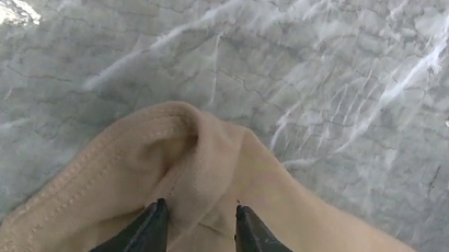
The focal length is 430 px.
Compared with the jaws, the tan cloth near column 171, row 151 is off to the left.
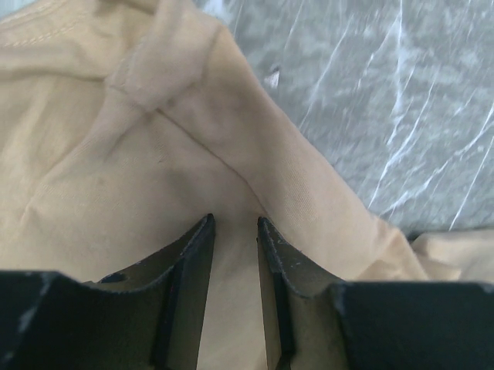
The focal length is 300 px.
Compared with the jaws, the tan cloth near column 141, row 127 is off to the left.
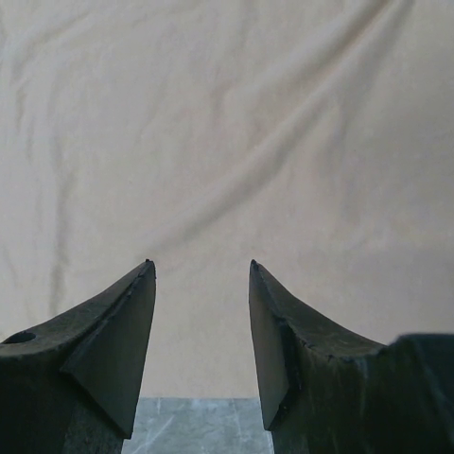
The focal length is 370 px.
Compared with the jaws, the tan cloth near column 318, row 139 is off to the right.
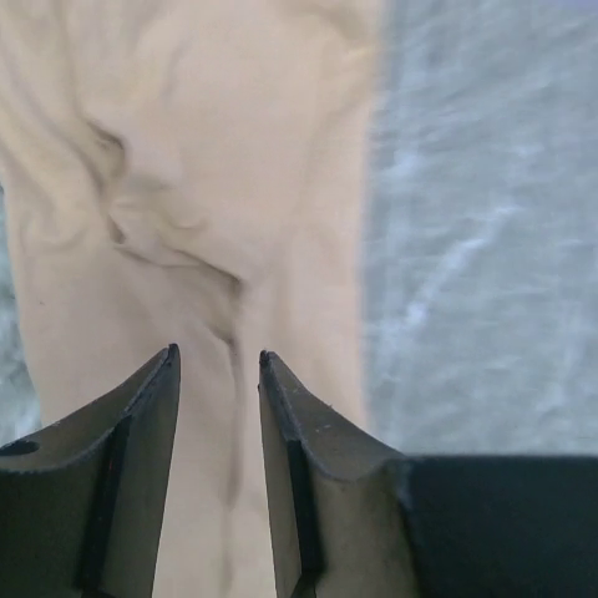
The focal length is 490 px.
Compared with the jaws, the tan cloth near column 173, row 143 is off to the left.
